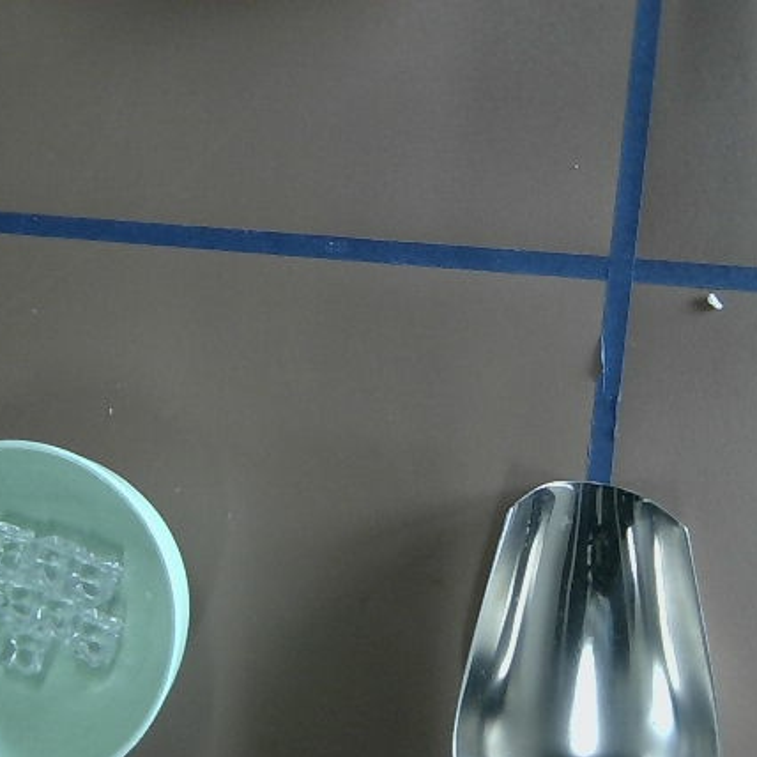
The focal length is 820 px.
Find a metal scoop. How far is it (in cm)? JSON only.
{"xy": [584, 733], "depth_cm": 30.9}
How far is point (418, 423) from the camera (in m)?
0.349
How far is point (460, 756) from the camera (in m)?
0.308
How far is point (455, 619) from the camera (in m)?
0.346
